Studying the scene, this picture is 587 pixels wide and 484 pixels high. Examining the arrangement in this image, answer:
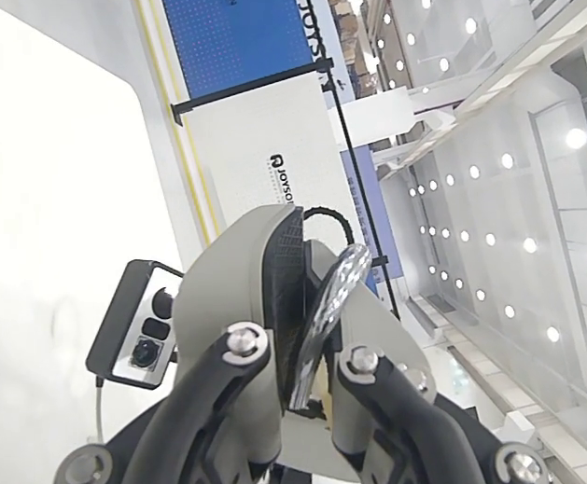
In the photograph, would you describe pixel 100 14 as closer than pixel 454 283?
Yes

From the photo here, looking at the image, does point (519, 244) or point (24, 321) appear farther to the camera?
point (519, 244)

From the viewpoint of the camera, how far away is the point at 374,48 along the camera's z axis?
28.963 ft

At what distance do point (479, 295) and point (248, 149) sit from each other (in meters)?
7.684

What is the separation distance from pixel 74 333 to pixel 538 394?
9633mm

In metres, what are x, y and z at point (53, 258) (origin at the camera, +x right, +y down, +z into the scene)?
(-0.214, 0.015, 0.404)

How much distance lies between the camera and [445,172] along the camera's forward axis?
30.995 ft

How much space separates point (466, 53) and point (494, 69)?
74.5 centimetres

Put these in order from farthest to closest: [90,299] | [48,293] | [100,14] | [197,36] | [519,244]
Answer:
[519,244]
[197,36]
[100,14]
[90,299]
[48,293]

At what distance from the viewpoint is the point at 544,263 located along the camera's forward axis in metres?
7.948

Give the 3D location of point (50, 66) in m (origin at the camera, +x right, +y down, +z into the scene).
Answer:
(-0.255, -0.184, 0.474)

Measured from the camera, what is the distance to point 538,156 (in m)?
7.617

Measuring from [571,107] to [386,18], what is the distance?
3.884 meters

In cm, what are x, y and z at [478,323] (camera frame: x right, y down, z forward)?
(400.5, 175.7, 942.0)

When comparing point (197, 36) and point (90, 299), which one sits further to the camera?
point (197, 36)

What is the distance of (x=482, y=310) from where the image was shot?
9.299m

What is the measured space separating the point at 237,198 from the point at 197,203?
0.283 meters

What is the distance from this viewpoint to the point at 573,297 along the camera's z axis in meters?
7.593

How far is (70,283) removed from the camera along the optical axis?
0.419 m

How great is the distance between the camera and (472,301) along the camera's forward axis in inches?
369.85

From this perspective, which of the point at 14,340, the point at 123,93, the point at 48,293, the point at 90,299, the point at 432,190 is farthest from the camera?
the point at 432,190

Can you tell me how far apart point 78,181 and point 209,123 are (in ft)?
9.231

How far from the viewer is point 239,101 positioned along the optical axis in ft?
10.204
